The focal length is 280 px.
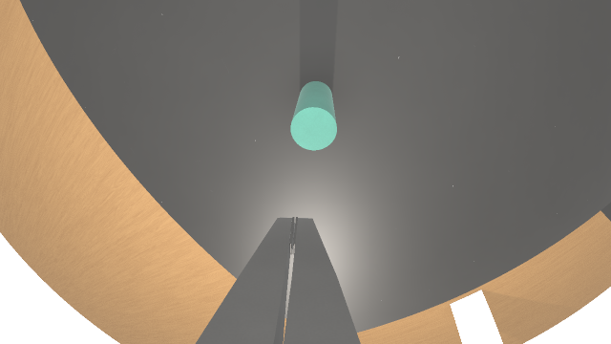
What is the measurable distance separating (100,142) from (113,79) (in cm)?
144.5

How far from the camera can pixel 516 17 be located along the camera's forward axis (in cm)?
19.9

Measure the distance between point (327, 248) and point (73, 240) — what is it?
2.598m

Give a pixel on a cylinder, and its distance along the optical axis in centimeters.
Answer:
[314, 118], 18.3 centimeters

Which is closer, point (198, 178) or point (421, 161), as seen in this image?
point (421, 161)

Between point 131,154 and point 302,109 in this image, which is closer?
point 302,109

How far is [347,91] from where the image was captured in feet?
0.847

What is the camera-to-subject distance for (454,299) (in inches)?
73.75

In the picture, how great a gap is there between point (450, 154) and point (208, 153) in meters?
0.272

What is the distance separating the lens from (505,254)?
365 millimetres

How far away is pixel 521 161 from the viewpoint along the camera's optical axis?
0.281 meters

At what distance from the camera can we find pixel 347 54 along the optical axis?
0.789 feet

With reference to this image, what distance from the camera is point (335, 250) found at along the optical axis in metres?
0.365

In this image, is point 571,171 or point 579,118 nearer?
point 579,118

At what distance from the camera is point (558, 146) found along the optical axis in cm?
26.5

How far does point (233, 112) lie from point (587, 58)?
0.446 metres

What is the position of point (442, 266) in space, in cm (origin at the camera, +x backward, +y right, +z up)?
(-37.7, 21.1, -14.5)

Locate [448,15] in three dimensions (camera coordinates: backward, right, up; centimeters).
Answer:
(-21.1, 13.6, 14.8)
